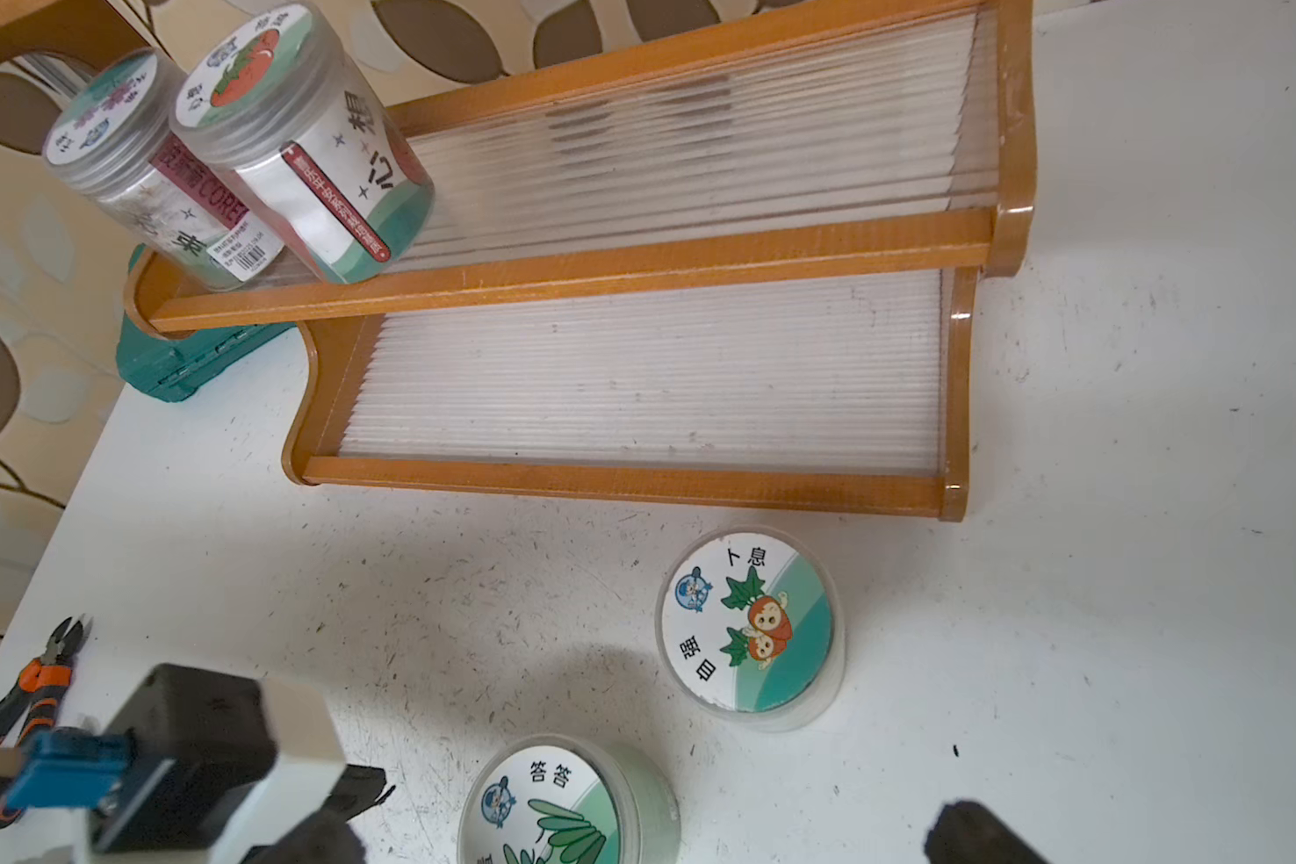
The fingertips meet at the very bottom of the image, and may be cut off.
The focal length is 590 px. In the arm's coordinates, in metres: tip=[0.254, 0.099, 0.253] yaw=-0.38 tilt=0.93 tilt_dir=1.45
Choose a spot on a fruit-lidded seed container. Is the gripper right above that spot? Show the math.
Fruit-lidded seed container: at (281, 118)
Going straight down, the gripper lands at: (785, 813)
Error right in the image ≈ -0.166 m
Error up in the image ≈ 0.254 m
Image right, in the arm's axes = (cos(yaw), sin(yaw)) = (cos(-0.38), sin(-0.38)) = (0.929, -0.371)
Image up, in the arm's axes = (-sin(yaw), cos(yaw)) = (0.371, 0.929)
Move = error right × image right + error up × image up = -0.166 × (0.929, -0.371) + 0.254 × (0.371, 0.929) = (-0.060, 0.298) m
Target = tip + move = (0.254, 0.099) + (-0.060, 0.298) = (0.194, 0.397) m
Distance to move = √((-0.060)² + 0.298²) = 0.304 m
Lined up (within 0.02 m)? 0.304 ≥ 0.02, so no
